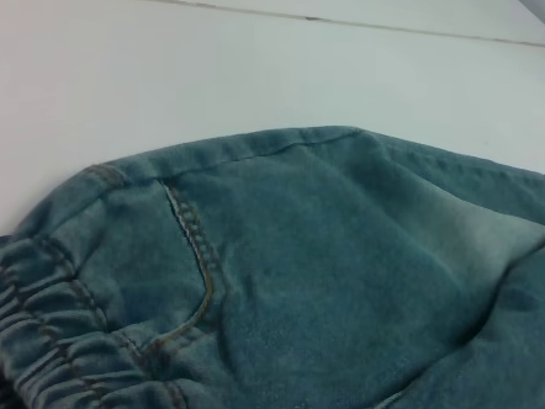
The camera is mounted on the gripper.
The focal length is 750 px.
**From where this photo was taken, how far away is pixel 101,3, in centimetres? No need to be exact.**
~45cm.

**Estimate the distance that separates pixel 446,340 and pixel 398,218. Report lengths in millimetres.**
~92mm.

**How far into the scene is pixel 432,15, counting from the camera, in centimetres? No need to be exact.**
~74cm.

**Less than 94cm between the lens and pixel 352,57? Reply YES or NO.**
YES.

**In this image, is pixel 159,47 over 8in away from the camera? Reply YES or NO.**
YES.

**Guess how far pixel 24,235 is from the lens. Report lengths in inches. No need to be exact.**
~11in.

